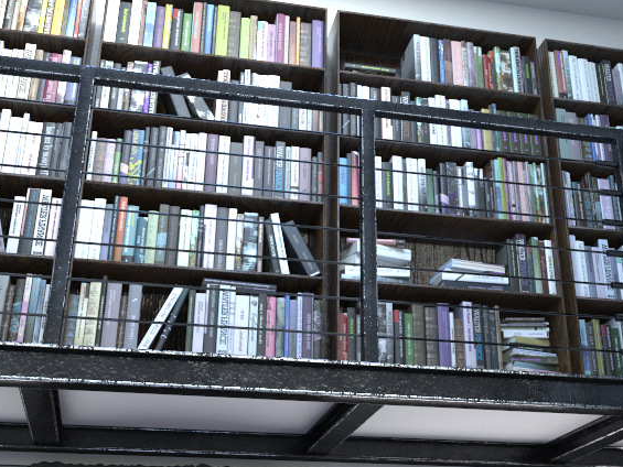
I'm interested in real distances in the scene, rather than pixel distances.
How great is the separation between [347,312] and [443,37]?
132 cm

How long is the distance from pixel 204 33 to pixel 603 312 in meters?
1.87

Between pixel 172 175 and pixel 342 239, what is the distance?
2.39 ft

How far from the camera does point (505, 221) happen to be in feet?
12.0

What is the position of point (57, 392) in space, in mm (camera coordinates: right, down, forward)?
(-717, 449, 2857)

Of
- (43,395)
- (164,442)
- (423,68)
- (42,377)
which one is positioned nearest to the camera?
(42,377)

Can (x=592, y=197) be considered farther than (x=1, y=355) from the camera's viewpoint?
Yes

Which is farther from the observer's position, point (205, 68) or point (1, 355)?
point (205, 68)

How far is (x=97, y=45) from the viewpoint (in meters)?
3.93

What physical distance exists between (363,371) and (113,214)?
46.4 inches

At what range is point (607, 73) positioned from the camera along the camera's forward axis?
13.4 ft

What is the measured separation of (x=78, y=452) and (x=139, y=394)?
0.53 meters

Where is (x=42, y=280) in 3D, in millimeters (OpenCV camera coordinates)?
(-873, 149, 3252)

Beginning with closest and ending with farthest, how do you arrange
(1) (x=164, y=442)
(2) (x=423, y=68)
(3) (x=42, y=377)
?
(3) (x=42, y=377) → (1) (x=164, y=442) → (2) (x=423, y=68)

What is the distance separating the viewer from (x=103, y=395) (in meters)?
2.93

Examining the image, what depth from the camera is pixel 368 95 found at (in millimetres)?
3795

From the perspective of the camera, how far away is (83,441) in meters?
3.30

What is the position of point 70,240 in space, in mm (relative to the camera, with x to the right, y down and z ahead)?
(-636, 16, 2627)

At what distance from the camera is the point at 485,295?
3.57 m

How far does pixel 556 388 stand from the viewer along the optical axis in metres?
2.75

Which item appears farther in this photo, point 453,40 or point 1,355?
point 453,40

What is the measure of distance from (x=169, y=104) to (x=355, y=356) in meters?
1.18

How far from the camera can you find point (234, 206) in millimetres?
3562
